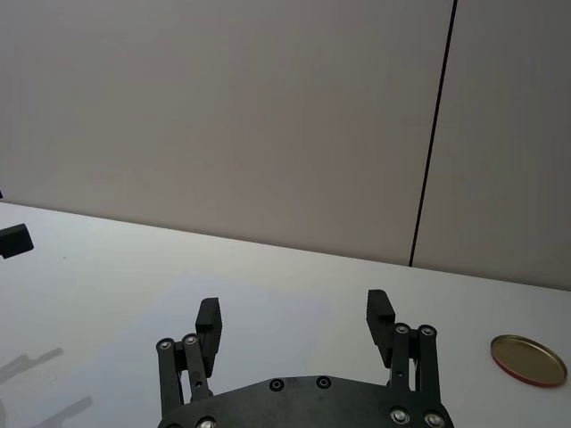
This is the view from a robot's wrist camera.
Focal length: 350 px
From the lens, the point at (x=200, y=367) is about 5 inches away.
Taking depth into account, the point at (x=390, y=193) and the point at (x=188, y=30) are 14 inches apart.
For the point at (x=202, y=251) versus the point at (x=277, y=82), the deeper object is the point at (x=202, y=251).
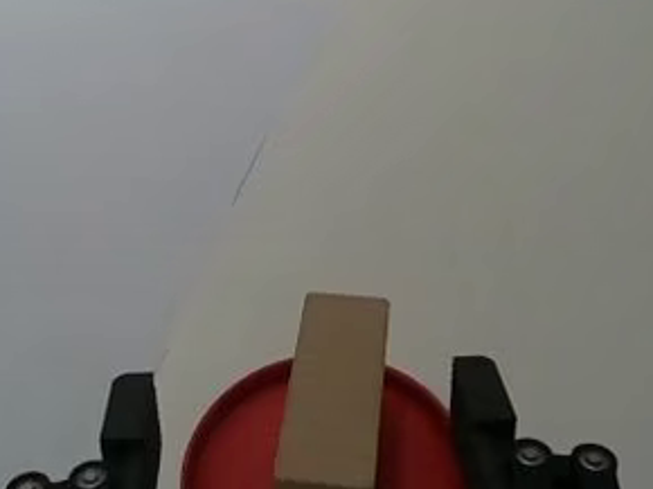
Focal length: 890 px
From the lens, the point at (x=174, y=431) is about 9 inches away.
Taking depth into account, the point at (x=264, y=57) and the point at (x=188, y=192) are 3 inches apart.
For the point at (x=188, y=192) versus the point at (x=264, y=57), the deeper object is the point at (x=264, y=57).
